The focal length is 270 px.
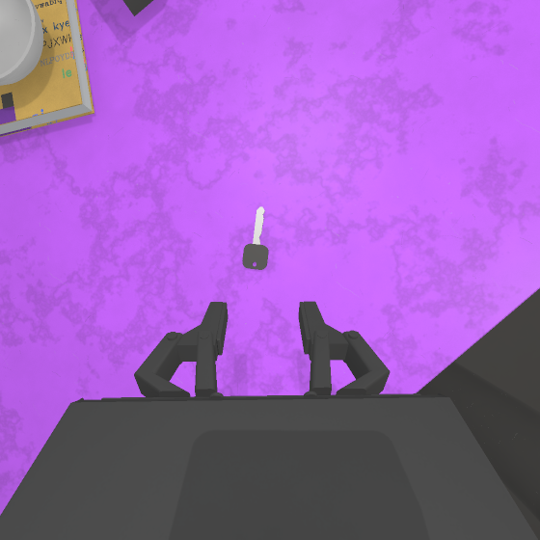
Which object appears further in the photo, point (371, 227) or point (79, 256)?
point (79, 256)

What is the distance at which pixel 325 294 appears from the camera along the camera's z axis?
23.4cm

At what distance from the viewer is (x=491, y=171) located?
0.220m

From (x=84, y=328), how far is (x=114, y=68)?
244 millimetres

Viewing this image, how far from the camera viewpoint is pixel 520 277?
0.218 metres

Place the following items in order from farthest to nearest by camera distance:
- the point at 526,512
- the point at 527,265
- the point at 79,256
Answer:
the point at 526,512, the point at 79,256, the point at 527,265

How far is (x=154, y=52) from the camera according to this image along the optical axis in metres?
0.251

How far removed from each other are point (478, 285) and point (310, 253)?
13.8cm

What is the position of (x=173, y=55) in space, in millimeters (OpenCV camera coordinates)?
(-88, -195, 249)

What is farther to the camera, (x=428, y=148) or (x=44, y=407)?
(x=44, y=407)

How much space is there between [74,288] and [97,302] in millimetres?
27

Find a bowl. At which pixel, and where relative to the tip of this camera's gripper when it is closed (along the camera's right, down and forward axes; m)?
(18,40), offset (-0.218, -0.226, 0.084)

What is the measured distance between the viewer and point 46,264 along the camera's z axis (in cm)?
26.2

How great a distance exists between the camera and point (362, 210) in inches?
9.09

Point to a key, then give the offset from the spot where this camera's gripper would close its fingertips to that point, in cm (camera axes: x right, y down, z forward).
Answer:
[256,248], offset (-0.8, -4.2, 8.0)

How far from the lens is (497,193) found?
220mm

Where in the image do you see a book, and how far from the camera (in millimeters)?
[51,76], 243 millimeters

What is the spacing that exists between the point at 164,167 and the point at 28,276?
17.0 centimetres

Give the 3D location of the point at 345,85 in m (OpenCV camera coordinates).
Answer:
(0.064, -0.157, 0.232)

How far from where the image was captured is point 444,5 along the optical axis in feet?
0.735
